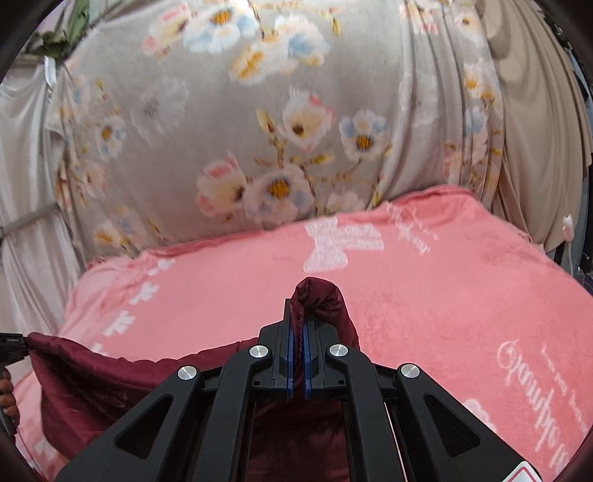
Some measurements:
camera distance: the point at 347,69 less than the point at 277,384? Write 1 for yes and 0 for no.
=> 0
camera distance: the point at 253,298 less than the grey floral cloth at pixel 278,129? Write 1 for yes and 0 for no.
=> 1
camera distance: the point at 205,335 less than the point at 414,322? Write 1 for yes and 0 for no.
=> 0
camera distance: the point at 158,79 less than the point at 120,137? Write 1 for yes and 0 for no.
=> 1
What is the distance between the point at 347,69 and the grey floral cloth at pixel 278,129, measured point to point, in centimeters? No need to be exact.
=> around 28 centimetres
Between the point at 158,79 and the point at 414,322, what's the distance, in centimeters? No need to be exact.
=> around 86 centimetres
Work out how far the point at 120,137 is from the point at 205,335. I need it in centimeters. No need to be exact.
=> around 68 centimetres
